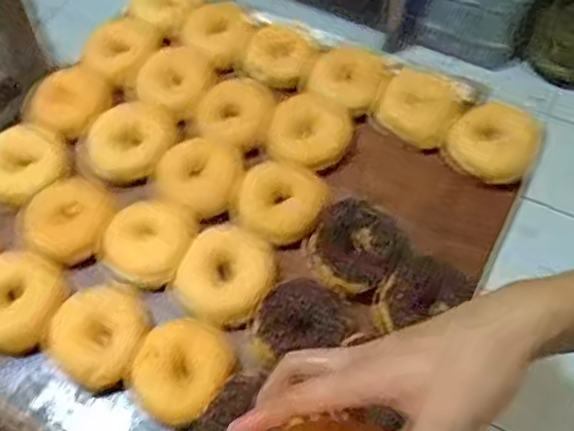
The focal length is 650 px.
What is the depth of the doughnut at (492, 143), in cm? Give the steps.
Opposite edges: (454, 122), (533, 163)
True span ~ 9.8 cm
Apparent span = sqrt((533 - 454)**2 + (163 - 122)**2) = 89 px
Depth = focal length * true span / apparent span = 650 * 9.8 / 89 = 71.6 cm
